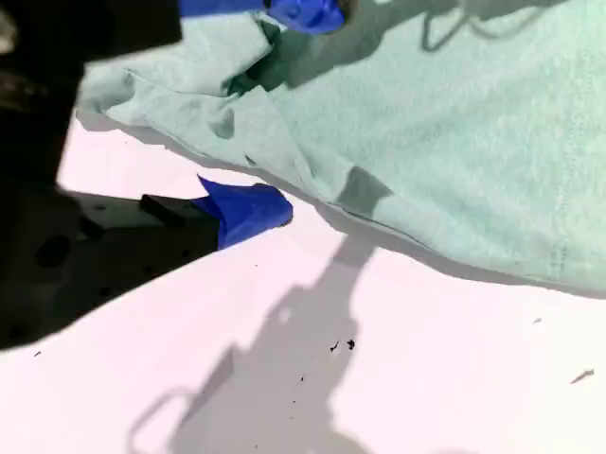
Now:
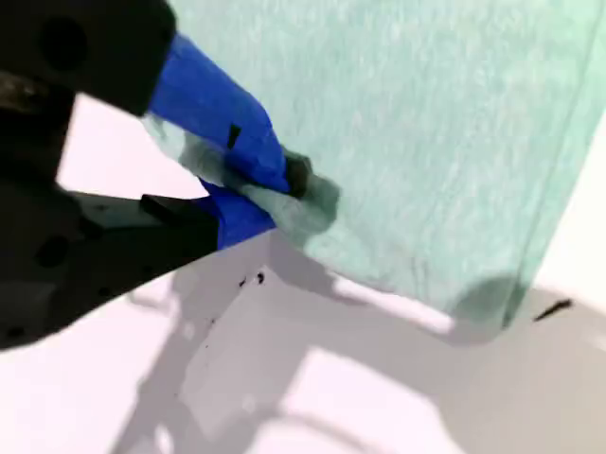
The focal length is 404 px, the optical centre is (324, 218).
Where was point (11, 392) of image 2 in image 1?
[57, 436]
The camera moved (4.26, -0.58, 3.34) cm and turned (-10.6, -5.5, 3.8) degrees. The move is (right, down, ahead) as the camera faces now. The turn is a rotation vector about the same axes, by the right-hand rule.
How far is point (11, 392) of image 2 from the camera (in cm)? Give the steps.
In image 1: (57, 436)
Lens distortion: too large to triangulate
Estimated depth ≈ 18.5 cm
